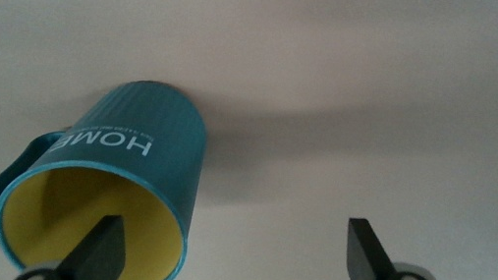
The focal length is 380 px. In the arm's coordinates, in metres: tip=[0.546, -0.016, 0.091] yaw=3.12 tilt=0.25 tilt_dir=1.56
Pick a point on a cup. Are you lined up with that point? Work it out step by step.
Cup: at (128, 160)
Going straight down, the gripper lands at: (246, 127)
Error right in the picture ≈ -0.048 m
Error up in the picture ≈ 0.027 m, after correcting for the viewing angle (in raw pixels, the point is below the landing spot)
Picture right, in the arm's axes = (cos(yaw), sin(yaw)) = (cos(3.12), sin(3.12)) = (-1.000, 0.022)
Picture up, in the arm's axes = (-sin(yaw), cos(yaw)) = (-0.022, -1.000)
Move = error right · picture right + error up · picture up = -0.048 · (-1.000, 0.022) + 0.027 · (-0.022, -1.000) = (0.047, -0.028) m
Goal = tip + move = (0.546, -0.016) + (0.047, -0.028) = (0.593, -0.044) m
Distance to move = √(0.047² + (-0.028)²) = 0.055 m
Lined up (within 0.02 m)? 0.055 ≥ 0.02, so no
